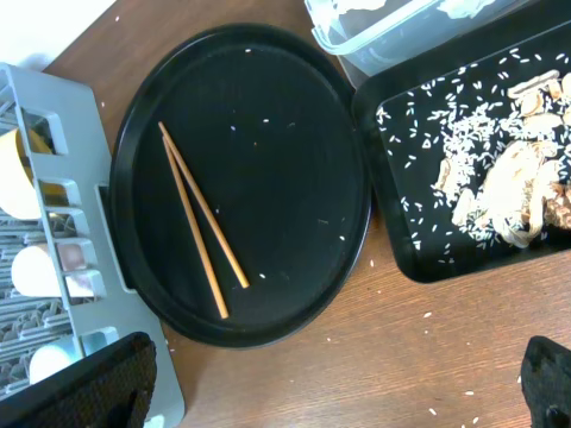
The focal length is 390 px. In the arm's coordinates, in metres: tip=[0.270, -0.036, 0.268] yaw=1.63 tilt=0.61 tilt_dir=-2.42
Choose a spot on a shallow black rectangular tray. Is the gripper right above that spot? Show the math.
Shallow black rectangular tray: pixel (543, 30)
Spot straight below the gripper: (457, 263)
Gap right in the picture ≈ 0.070 m
Gap up in the picture ≈ 0.198 m
Picture right, in the arm's axes = (cos(yaw), sin(yaw)) = (cos(1.63), sin(1.63)) = (-0.059, 0.998)
Picture up, in the arm's axes = (-sin(yaw), cos(yaw)) = (-0.998, -0.059)
Move = gap right * picture right + gap up * picture up = 0.070 * (-0.059, 0.998) + 0.198 * (-0.998, -0.059) = (-0.202, 0.058) m
Target = tip + move = (0.270, -0.036) + (-0.202, 0.058) = (0.068, 0.022) m
Length of the move = sqrt((-0.202)^2 + 0.058^2) = 0.210 m
Lined up (within 0.02 m)? 0.210 >= 0.02, so no
